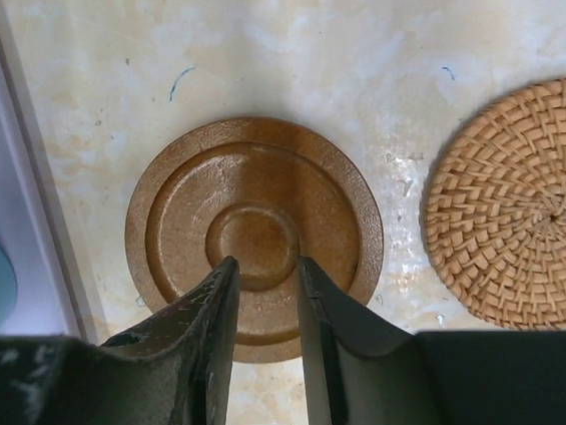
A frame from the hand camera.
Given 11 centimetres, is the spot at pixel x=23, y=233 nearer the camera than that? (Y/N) N
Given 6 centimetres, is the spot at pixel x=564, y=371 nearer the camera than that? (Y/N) Y
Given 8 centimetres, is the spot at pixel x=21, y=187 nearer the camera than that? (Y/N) N
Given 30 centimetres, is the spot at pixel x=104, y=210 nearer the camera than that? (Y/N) Y
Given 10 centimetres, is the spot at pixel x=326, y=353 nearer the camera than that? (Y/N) Y
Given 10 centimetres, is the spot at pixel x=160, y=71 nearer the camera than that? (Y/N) N
